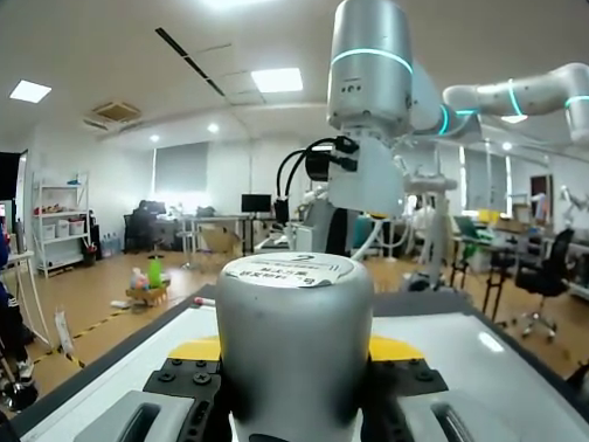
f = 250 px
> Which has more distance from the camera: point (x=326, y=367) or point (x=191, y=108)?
Point (x=191, y=108)
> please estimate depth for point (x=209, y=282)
3.05 meters
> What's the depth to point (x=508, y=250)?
1.36 meters
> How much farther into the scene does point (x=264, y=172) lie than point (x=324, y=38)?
3.17 meters
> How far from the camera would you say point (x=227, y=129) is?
4.54 meters
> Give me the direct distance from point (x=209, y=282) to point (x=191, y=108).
2.78 meters
